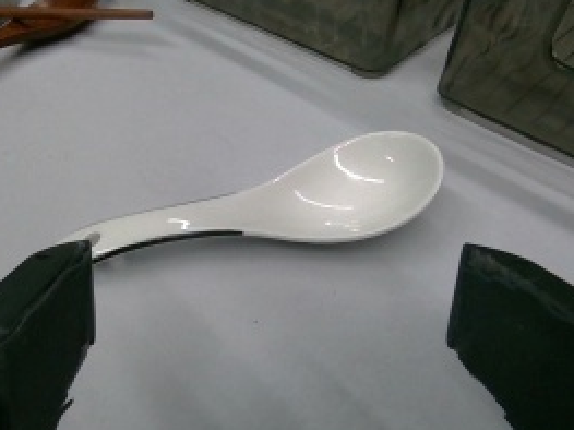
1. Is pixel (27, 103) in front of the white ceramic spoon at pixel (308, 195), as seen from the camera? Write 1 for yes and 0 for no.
0
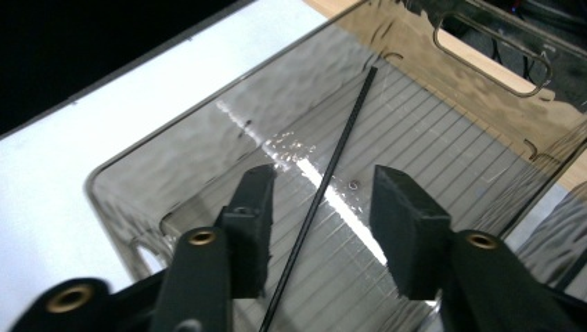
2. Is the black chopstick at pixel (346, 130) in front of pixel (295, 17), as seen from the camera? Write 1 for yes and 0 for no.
1
